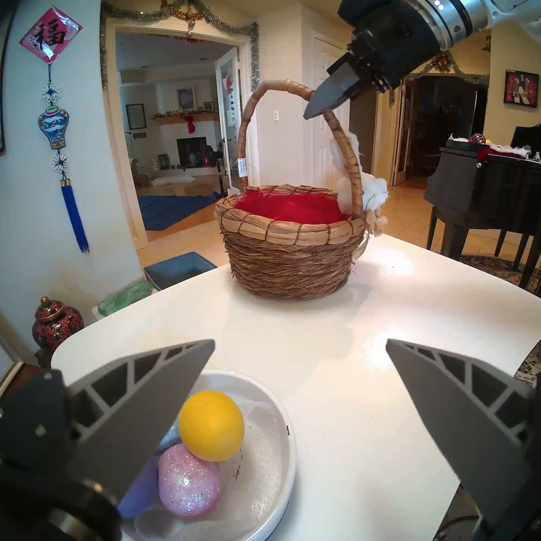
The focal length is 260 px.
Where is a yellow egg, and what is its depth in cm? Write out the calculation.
Location: (211, 423)
Edges: (205, 390), (217, 461)
Size in pixels = sqrt((217 - 205)^2 + (461 - 390)^2) = 72 px
Real size ≈ 4.5 cm
Distance = focal length * real size / size in pixels = 260 * 4.5 / 72 = 16.2 cm
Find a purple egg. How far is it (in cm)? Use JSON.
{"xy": [141, 493], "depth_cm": 12.0}
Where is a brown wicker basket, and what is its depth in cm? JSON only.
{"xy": [281, 260], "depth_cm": 33.1}
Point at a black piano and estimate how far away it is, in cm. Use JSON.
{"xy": [529, 198], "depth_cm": 92.6}
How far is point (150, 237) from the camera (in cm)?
286.7
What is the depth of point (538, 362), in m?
1.197
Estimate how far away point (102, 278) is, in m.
1.237
